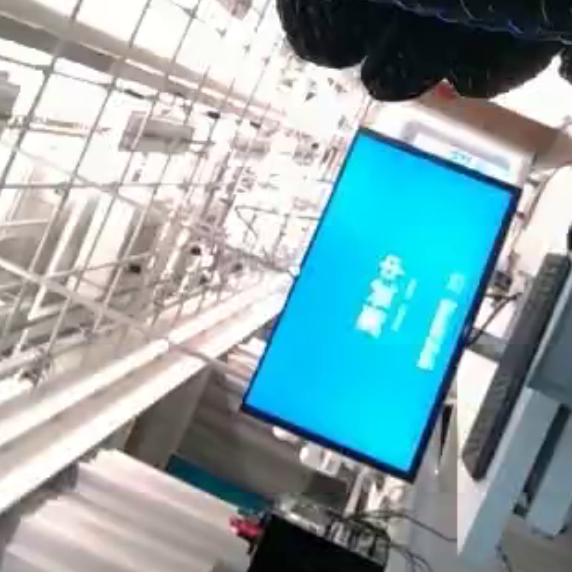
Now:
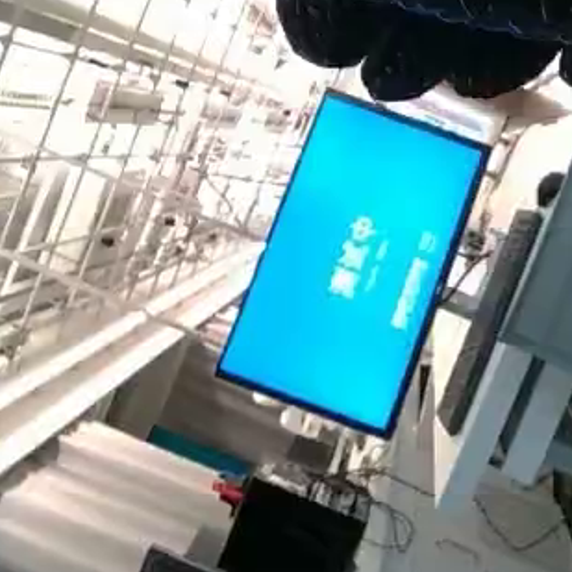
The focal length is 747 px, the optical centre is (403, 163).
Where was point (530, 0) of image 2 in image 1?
on the gripper
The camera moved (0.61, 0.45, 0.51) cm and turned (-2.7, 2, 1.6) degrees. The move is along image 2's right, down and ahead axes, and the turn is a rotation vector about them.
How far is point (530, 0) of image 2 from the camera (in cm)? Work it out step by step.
Match in image 1: it moves with the camera, so can't triangulate
Depth by eye ≈ 6.6 cm
